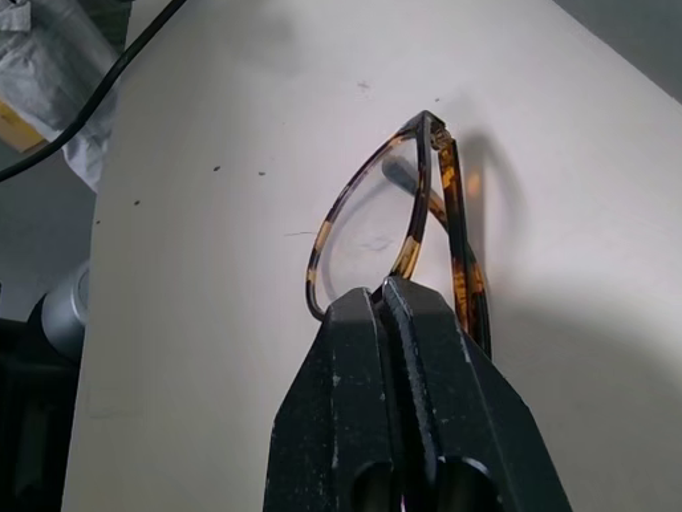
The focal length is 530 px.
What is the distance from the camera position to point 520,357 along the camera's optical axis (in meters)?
0.125

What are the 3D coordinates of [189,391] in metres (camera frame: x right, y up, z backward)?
(-0.049, -0.044, -0.168)

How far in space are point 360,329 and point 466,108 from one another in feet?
0.392

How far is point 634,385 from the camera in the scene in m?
0.111

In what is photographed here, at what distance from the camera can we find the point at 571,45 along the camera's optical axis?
16.7 centimetres

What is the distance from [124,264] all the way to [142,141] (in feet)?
0.234

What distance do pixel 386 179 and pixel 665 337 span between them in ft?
0.298

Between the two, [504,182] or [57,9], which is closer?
[504,182]

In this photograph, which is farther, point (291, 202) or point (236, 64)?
point (236, 64)

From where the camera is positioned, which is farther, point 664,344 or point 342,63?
point 342,63

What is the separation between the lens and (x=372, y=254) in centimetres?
16.1

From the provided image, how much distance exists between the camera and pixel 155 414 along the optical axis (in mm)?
169

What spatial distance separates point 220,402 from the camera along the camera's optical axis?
0.526ft

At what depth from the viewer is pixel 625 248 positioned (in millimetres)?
126

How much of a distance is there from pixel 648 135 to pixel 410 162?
0.065 metres

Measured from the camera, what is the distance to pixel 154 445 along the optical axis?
164mm

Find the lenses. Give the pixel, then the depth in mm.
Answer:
(366, 227), 168 mm

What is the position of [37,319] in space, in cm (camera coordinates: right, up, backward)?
(-24.2, -5.0, -41.3)
